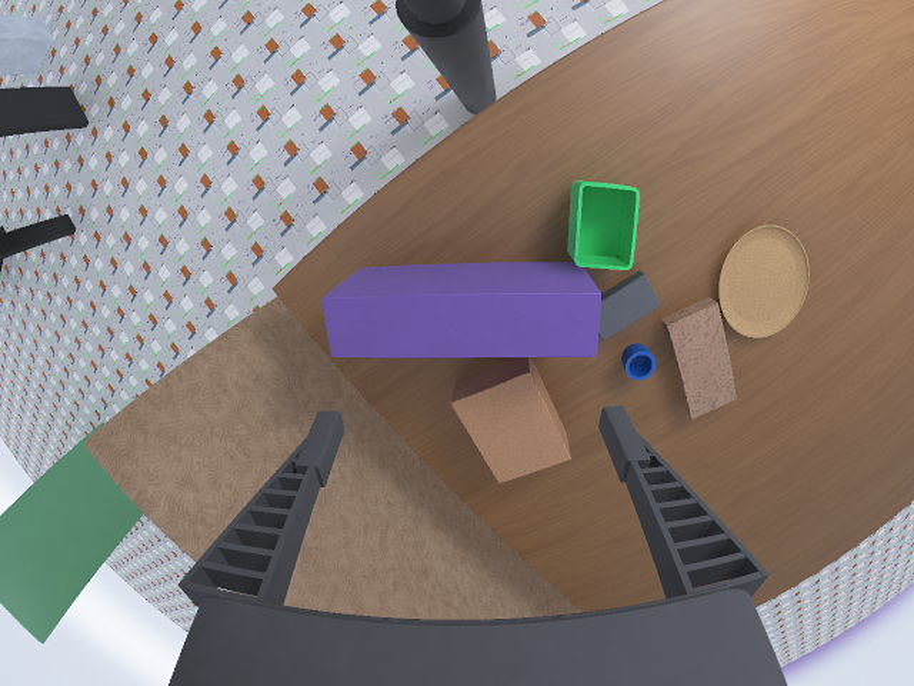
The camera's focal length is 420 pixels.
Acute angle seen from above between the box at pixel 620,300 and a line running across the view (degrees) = 36
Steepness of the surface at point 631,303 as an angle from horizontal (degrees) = 0
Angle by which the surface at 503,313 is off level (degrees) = 0
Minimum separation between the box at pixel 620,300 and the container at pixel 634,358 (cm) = 3.1
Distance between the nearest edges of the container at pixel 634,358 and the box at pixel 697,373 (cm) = 2.7
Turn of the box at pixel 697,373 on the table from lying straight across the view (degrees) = 63
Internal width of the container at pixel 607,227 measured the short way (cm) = 5.5
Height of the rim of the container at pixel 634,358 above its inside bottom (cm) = 2.5
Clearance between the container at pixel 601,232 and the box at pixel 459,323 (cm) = 0.6
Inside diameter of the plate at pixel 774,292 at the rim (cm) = 14.2
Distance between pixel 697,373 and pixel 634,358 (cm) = 8.5
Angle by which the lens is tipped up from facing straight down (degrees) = 25
